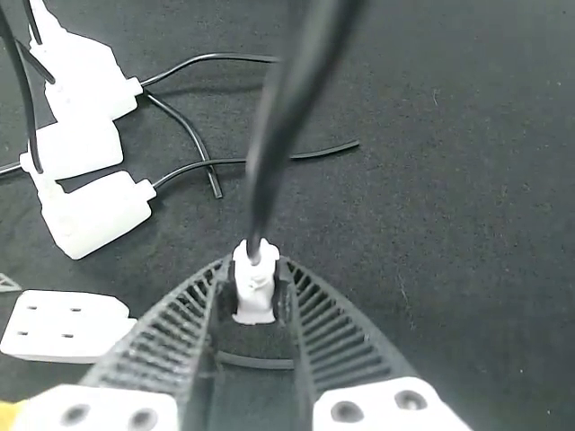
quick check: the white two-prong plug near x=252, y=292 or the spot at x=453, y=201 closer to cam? The white two-prong plug near x=252, y=292.
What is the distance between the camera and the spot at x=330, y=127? 0.265 m.
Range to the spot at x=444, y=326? 0.204 m.
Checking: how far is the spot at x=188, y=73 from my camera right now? 0.290 m.
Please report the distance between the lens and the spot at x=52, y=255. 0.224 m.
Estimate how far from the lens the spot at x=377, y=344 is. 0.090 m.
